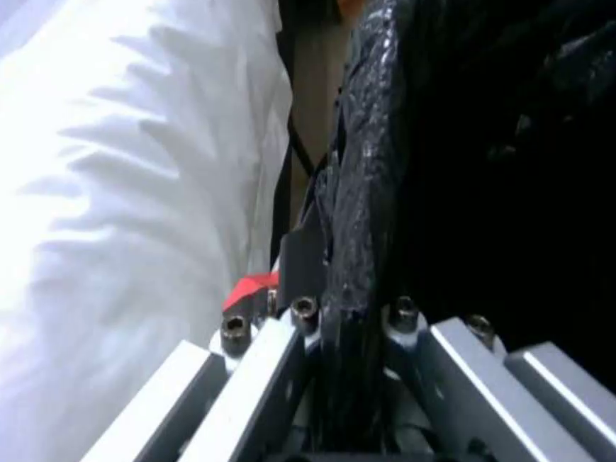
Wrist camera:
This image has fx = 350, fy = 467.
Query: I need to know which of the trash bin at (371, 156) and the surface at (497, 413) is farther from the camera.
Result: Probably the trash bin at (371, 156).
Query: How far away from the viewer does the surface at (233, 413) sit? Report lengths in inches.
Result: 2.6 inches.
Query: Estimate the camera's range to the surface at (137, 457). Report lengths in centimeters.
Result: Somewhere near 6.2 centimeters.
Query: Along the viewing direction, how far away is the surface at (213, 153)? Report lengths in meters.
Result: Maybe 0.337 meters.
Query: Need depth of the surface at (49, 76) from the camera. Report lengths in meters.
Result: Roughly 0.280 meters.
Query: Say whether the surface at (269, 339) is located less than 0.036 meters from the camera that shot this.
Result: No
